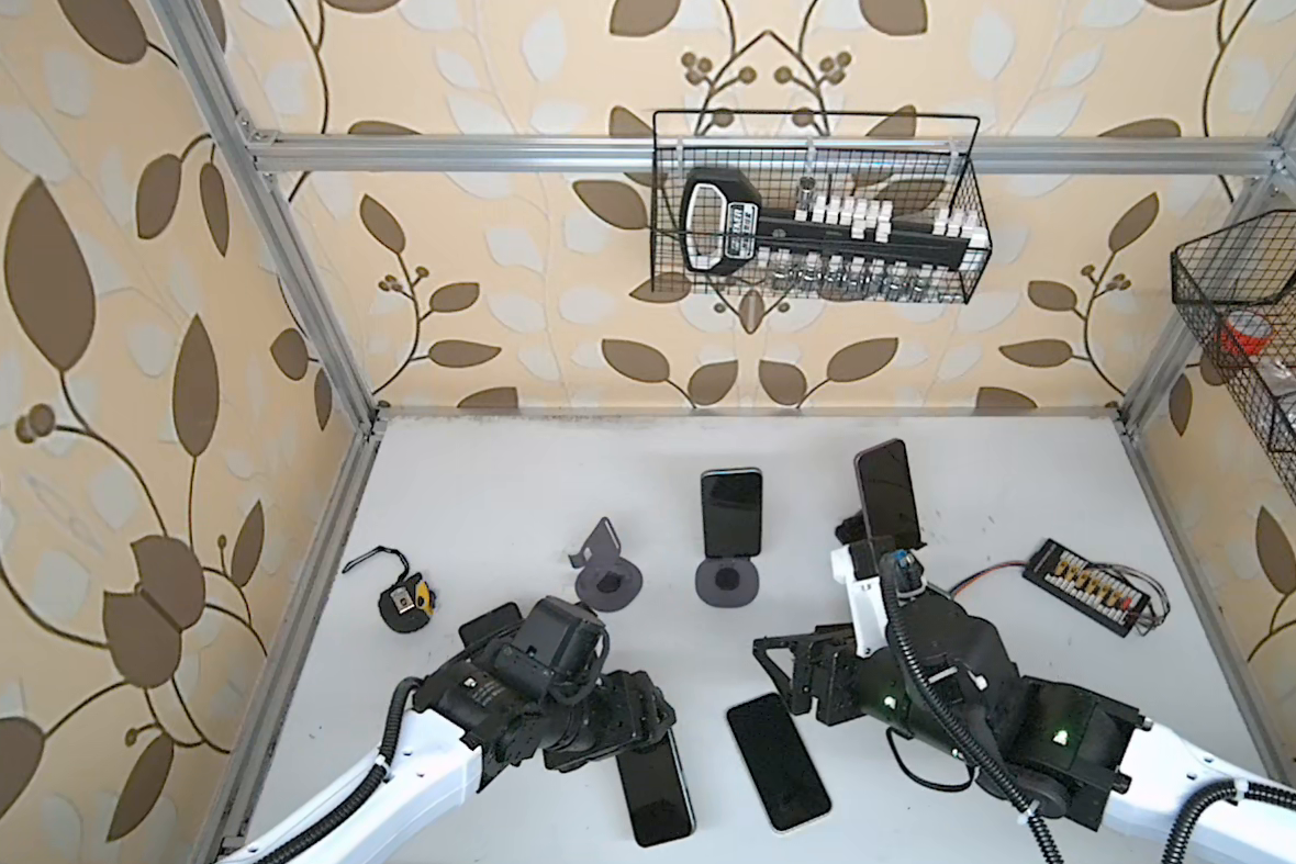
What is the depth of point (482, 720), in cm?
56.7
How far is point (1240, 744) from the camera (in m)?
0.91
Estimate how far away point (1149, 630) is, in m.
0.98
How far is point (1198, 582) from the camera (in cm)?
109.1
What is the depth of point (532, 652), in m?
0.64
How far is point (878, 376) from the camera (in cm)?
121.5
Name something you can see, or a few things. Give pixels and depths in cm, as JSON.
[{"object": "silver-edged black phone", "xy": [792, 792], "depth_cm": 85.6}, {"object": "yellow black tape measure", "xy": [414, 601], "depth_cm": 98.9}, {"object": "black circuit board with wires", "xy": [1083, 583], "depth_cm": 101.7}]
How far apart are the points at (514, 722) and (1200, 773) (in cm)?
44.6
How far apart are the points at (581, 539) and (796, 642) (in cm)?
43.3
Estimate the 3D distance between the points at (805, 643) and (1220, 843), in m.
0.29
